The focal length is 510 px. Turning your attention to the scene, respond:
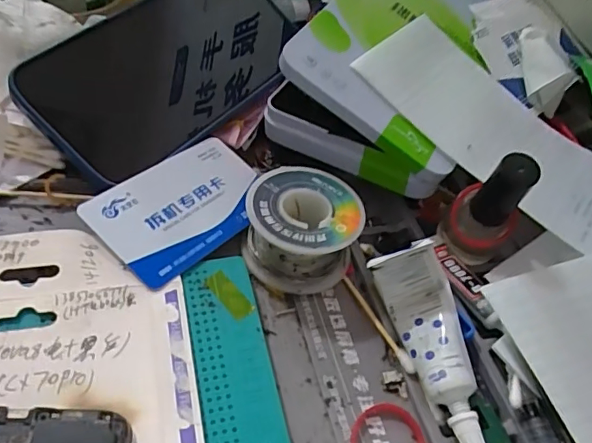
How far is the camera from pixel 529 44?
1.043ft

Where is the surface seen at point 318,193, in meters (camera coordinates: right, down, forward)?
(0.011, -0.013, 0.238)

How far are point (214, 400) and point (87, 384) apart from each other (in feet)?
0.151

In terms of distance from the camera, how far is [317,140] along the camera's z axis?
0.877 feet

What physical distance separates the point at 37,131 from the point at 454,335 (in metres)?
0.217

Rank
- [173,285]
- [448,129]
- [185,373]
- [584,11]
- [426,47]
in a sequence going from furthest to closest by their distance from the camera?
[584,11] > [426,47] > [448,129] > [173,285] > [185,373]

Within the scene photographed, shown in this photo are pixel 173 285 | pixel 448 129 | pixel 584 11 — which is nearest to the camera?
pixel 173 285

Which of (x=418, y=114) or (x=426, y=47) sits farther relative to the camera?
(x=426, y=47)

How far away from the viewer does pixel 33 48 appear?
0.847 ft

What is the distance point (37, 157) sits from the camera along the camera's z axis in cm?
25.1

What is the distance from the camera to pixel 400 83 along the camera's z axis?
267 millimetres

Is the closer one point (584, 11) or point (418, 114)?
point (418, 114)

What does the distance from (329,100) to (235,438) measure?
15.8cm

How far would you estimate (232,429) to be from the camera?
18.4cm

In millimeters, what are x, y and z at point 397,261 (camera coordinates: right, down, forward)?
(46, 18, 228)

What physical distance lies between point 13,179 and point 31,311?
0.250ft

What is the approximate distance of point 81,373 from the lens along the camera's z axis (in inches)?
7.27

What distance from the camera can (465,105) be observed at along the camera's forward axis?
0.275 m

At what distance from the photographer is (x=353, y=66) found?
0.264 metres

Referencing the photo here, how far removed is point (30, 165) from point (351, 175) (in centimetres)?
16.3

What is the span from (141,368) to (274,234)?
2.95 inches

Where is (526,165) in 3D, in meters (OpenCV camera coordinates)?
(0.095, -0.023, 0.210)

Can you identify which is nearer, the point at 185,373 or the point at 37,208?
the point at 185,373
